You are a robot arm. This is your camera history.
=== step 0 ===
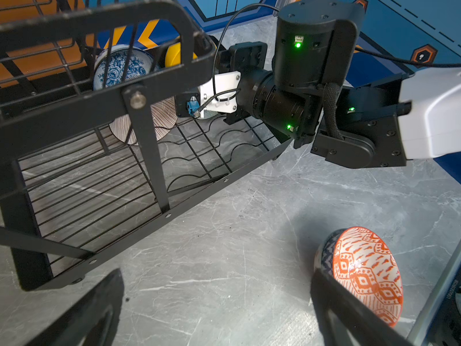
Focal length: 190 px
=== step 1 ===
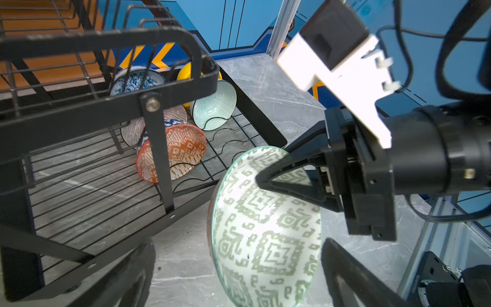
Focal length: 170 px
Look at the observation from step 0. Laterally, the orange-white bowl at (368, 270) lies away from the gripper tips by 23.2 centimetres right.
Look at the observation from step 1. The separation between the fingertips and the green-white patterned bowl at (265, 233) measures 9.4 centimetres.
